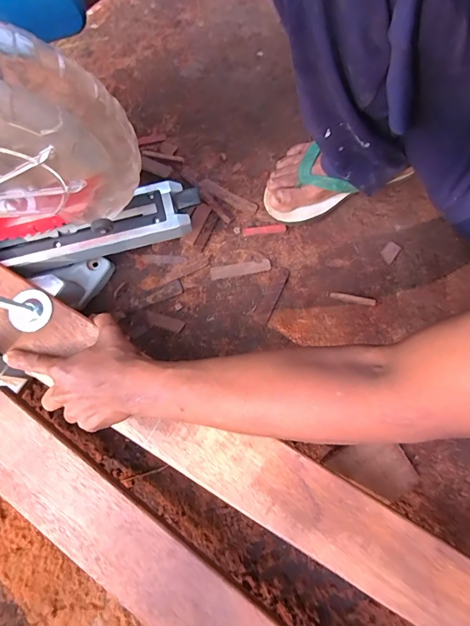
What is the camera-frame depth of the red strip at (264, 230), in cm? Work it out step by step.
Edges: (242, 232), (286, 227)
True size across the view ≈ 6.8 cm
Size in the image = √((286 − 242)² + (232 − 227)²) = 44 px
Focal length ≈ 380 px
Distance = focal length × true size / size in the image = 380 × 6.8 / 44 = 58.7 cm
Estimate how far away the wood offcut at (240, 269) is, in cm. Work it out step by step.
Edges: (210, 275), (271, 264)
True size across the view ≈ 9.3 cm
Size in the image = √((271 − 210)² + (275 − 264)²) = 62 px
Distance = focal length × true size / size in the image = 380 × 9.3 / 62 = 57.0 cm
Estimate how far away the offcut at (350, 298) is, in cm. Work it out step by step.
Edges: (329, 295), (376, 303)
True size across the view ≈ 7.0 cm
Size in the image = √((376 − 329)² + (303 − 295)²) = 48 px
Distance = focal length × true size / size in the image = 380 × 7.0 / 48 = 55.4 cm
